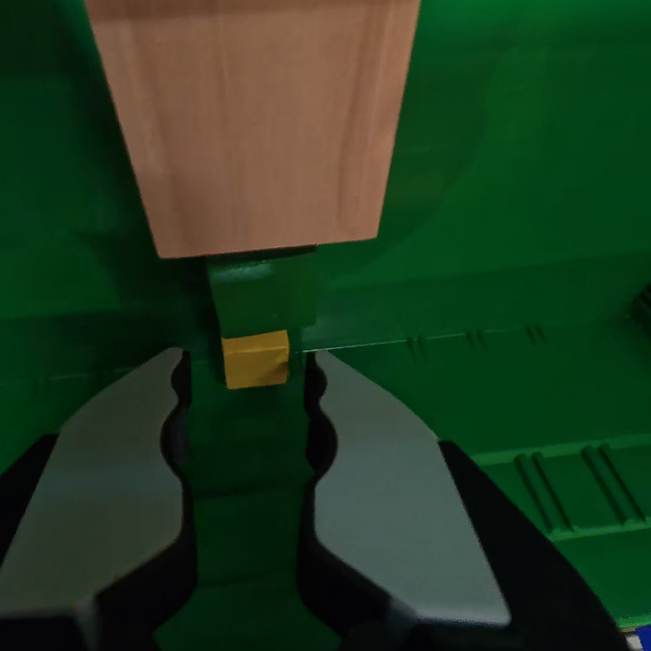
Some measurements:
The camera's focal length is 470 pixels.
Q: i need the depth for the small yellow block near (x=254, y=358)
A: 13.4 cm
Q: From the camera's point of view, which is nearer: the surface at (x=402, y=124) or the wooden block near (x=260, y=109)?
A: the wooden block near (x=260, y=109)
Q: Distance from camera: which is greater, the surface at (x=339, y=421) or the surface at (x=441, y=138)?
A: the surface at (x=441, y=138)
Q: What distance is the surface at (x=617, y=577) from the camera at?
A: 14.3 cm
Q: Give me the depth of the surface at (x=430, y=302).
A: 17.0 cm
